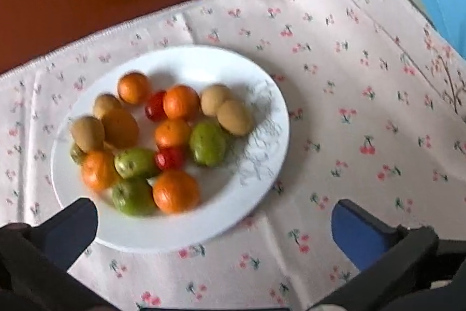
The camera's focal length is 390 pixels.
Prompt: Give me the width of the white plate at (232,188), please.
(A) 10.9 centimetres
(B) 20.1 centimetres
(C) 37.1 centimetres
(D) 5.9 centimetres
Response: (B) 20.1 centimetres

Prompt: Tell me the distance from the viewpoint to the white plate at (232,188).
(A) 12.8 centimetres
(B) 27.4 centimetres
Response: (B) 27.4 centimetres

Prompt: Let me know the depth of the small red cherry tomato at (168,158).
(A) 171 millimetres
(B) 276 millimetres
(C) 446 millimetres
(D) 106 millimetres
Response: (B) 276 millimetres

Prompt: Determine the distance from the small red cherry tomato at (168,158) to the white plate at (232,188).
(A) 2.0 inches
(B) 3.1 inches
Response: (A) 2.0 inches

